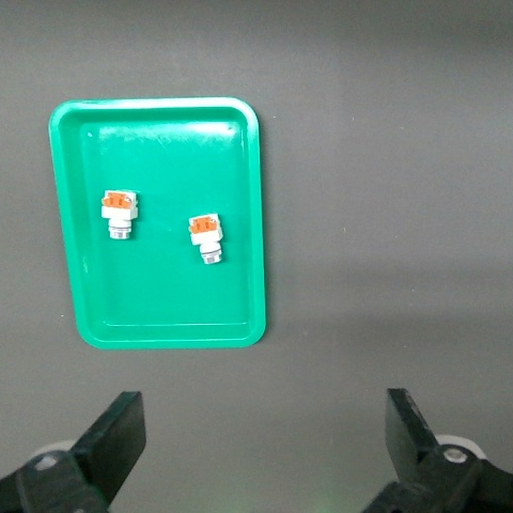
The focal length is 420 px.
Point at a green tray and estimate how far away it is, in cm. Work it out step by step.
Location: (145, 293)
Edge pixels: (153, 99), (161, 348)
Size in the image = sqrt((161 - 153)^2 + (348 - 99)^2) = 249 px
Actual size ≈ 33.1 cm
Depth = focal length * actual size / size in the image = 420 * 33.1 / 249 = 55.8 cm
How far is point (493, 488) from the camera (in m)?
0.10
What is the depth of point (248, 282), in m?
0.58
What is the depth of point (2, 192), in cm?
56.1
